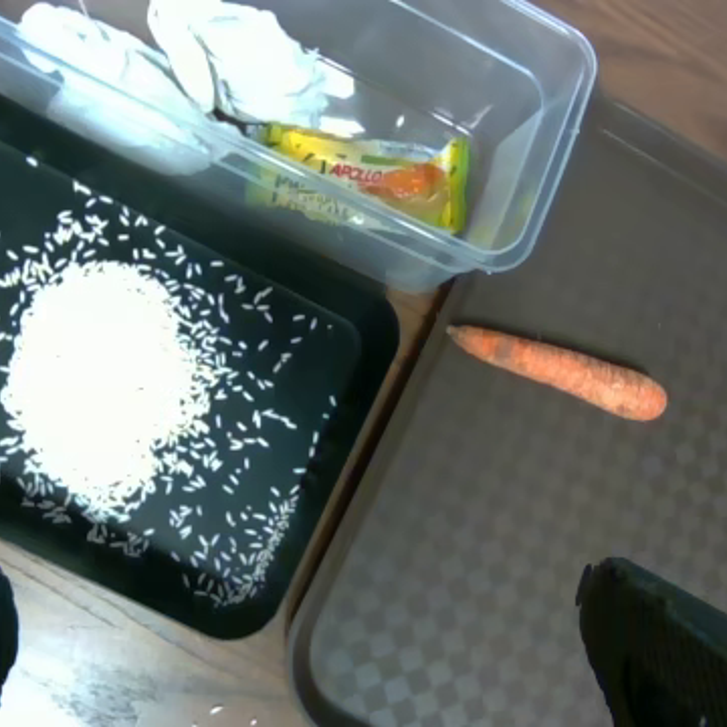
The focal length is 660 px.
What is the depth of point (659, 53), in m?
0.440
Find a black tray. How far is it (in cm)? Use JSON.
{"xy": [685, 279], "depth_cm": 41.6}
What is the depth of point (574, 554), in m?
0.376
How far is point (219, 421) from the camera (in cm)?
35.3
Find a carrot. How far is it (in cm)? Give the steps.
Pixel: (600, 382)
Edges: (450, 334), (664, 406)
Size in pixels = √((664 - 450)² + (406 - 334)²) = 226 px
Real size ≈ 13.5 cm
Depth = focal length × real size / size in pixels = 660 × 13.5 / 226 = 39.4 cm
